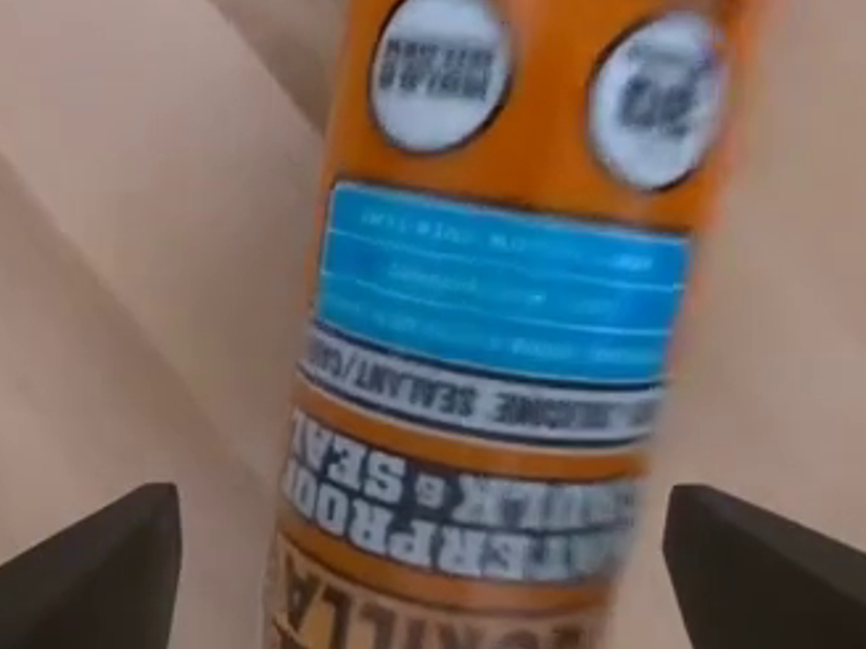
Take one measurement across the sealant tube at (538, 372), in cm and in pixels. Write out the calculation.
Real size ≈ 4.1 cm
Edge pixels: (310, 337), (664, 392)
Size in the image = sqrt((664 - 310)^2 + (392 - 337)^2) = 358 px
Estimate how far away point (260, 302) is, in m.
0.141
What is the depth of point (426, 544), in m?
0.094
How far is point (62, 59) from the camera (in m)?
0.132
